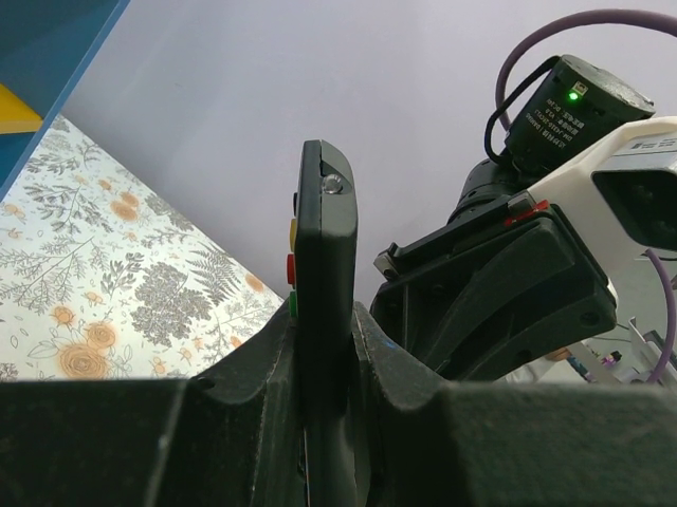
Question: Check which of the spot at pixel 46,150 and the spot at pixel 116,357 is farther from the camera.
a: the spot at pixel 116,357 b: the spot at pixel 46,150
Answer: b

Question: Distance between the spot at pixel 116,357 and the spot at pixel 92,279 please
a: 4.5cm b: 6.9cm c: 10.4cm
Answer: c

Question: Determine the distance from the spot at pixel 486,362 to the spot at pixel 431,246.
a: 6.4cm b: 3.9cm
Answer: a

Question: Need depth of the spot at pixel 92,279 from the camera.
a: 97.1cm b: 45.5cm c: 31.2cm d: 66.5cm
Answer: b

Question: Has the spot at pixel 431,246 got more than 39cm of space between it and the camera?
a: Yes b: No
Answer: b

